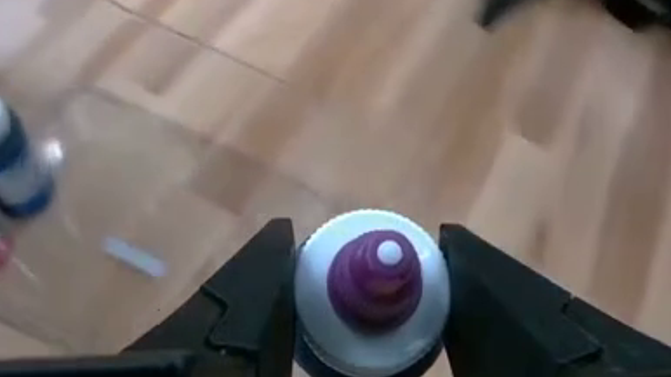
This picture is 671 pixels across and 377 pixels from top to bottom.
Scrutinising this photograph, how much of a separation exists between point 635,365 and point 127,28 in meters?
0.41

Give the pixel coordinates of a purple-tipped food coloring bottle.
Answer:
(371, 289)

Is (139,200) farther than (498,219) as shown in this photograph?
No

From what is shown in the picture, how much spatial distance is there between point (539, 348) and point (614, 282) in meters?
0.37

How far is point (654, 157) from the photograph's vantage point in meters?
0.45

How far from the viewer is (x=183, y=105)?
1.268 feet

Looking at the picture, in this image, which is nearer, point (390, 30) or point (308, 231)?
point (308, 231)

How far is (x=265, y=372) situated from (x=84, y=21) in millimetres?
400

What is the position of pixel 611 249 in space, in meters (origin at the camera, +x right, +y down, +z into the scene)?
(0.196, 0.043, 0.404)

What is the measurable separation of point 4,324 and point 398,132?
274mm

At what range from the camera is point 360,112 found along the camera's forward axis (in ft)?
1.35

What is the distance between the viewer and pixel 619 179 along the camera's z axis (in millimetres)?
432

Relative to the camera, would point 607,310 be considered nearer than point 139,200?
No

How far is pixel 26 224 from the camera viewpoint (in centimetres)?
33.2

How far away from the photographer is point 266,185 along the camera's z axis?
14.70 inches

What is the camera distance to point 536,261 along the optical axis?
1.274 ft

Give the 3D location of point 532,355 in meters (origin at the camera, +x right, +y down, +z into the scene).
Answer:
(0.025, 0.021, 0.072)

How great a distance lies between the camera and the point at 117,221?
1.127ft
